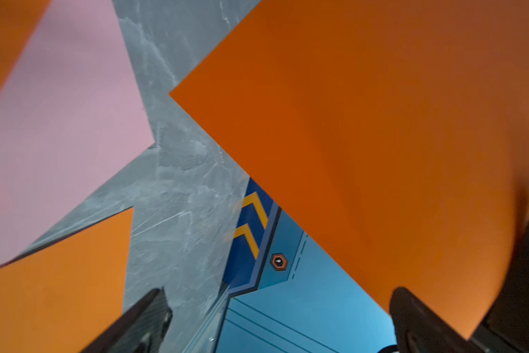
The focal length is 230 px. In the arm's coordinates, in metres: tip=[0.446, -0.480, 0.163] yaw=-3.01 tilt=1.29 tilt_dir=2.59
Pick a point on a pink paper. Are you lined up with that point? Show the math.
Pink paper: pixel (65, 128)
Going straight down, the gripper lands at: (20, 182)
Offset right in the image ≈ 0.032 m
Offset up in the image ≈ 0.001 m
Image right, in the arm's axes = (cos(yaw), sin(yaw)) = (cos(-3.01), sin(-3.01)) = (-0.991, -0.131)
Image up, in the arm's axes = (-sin(yaw), cos(yaw)) = (0.131, -0.991)
Move = offset right × image right + offset up × image up = 0.032 × (-0.991, -0.131) + 0.001 × (0.131, -0.991) = (-0.032, -0.005) m
Goal = tip + move = (0.446, -0.480) + (-0.032, -0.005) = (0.414, -0.485) m
Distance to move = √((-0.032)² + (-0.005)²) = 0.032 m
Lined up (within 0.02 m)? 0.032 ≥ 0.02, so no
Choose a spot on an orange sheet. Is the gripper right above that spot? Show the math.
Orange sheet: pixel (426, 86)
Going straight down, the gripper lands at: (20, 182)
Offset right in the image ≈ 0.123 m
Offset up in the image ≈ 0.007 m
Image right, in the arm's axes = (cos(yaw), sin(yaw)) = (cos(-3.01), sin(-3.01)) = (-0.991, -0.131)
Image up, in the arm's axes = (-sin(yaw), cos(yaw)) = (0.131, -0.991)
Move = offset right × image right + offset up × image up = 0.123 × (-0.991, -0.131) + 0.007 × (0.131, -0.991) = (-0.121, -0.023) m
Goal = tip + move = (0.446, -0.480) + (-0.121, -0.023) = (0.325, -0.503) m
Distance to move = √((-0.121)² + (-0.023)²) = 0.123 m
Lined up (within 0.02 m)? 0.123 ≥ 0.02, so no
